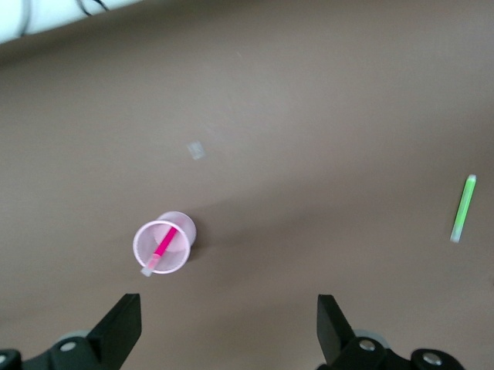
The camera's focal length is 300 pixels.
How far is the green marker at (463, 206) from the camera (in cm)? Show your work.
Physical size ≈ 13.8 cm
Edge pixels: (454, 241), (472, 174)
Apparent size = √((472 − 454)² + (241 − 174)²) = 69 px
Distance from the camera = focal length × physical size ÷ apparent size = 300 × 13.8 ÷ 69 = 60.0 cm
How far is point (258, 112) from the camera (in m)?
0.555
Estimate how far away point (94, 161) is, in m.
0.555
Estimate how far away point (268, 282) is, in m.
0.597
